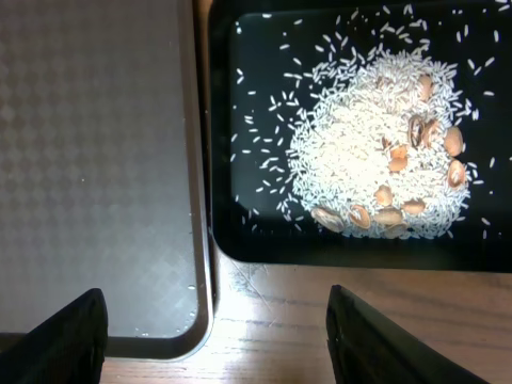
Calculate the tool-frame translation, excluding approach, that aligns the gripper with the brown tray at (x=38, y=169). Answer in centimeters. left by 14.9 centimeters; down by 3.6 centimeters
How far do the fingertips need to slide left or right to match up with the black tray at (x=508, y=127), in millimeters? right by 206 millimeters
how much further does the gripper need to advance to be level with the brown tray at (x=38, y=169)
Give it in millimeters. ~206 millimeters
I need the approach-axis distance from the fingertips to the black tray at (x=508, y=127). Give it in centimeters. ~16.5 centimeters
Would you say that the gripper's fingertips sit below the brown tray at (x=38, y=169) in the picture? yes
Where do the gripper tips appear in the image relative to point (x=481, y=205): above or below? below
